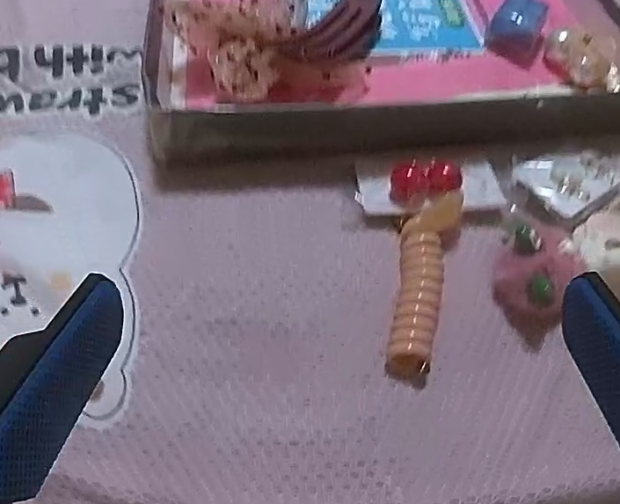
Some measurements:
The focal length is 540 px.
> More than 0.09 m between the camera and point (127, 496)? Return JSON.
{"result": true}
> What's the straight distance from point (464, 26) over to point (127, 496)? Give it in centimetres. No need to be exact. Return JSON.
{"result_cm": 33}
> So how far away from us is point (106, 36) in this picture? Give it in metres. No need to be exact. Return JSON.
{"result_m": 0.30}
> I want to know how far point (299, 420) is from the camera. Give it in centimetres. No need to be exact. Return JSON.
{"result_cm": 20}
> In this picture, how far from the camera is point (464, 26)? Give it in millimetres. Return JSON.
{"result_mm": 328}
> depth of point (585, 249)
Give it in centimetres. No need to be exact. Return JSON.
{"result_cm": 22}
